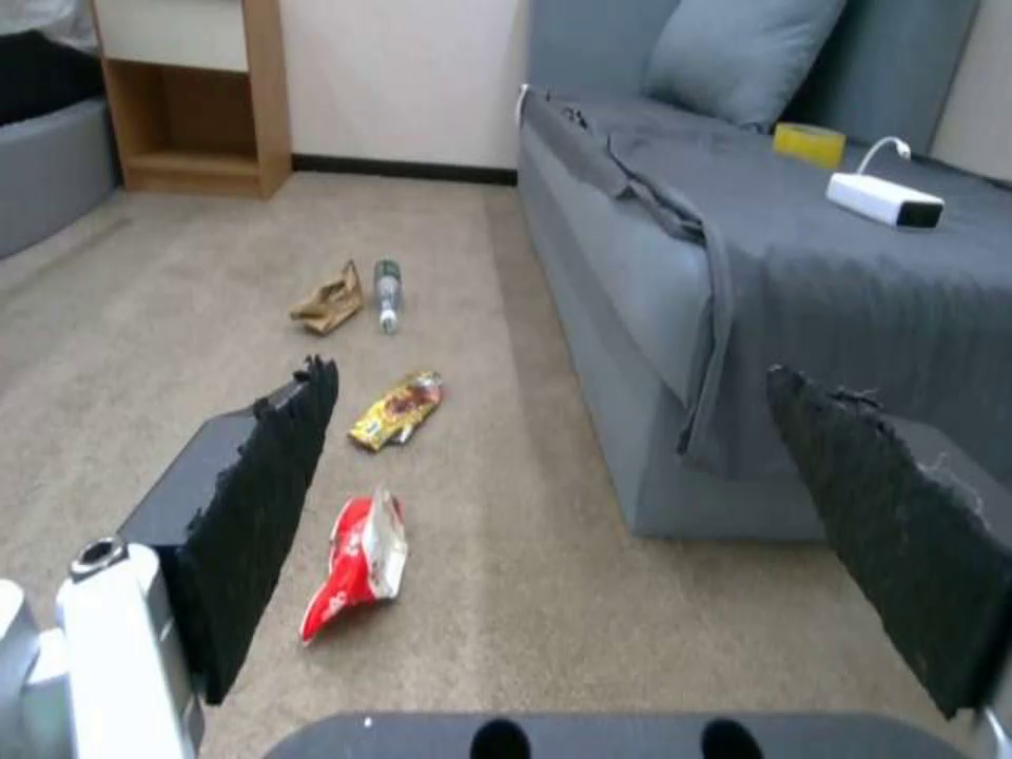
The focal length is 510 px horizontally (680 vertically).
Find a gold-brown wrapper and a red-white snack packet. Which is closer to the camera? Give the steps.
Gold-brown wrapper: at (400, 408), depth ≈ 80.4 cm
Red-white snack packet: at (358, 565), depth ≈ 52.0 cm
Comparison: 52.0 < 80.4
Answer: red-white snack packet
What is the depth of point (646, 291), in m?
0.57
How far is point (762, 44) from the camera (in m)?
1.11
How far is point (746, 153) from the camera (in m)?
0.87
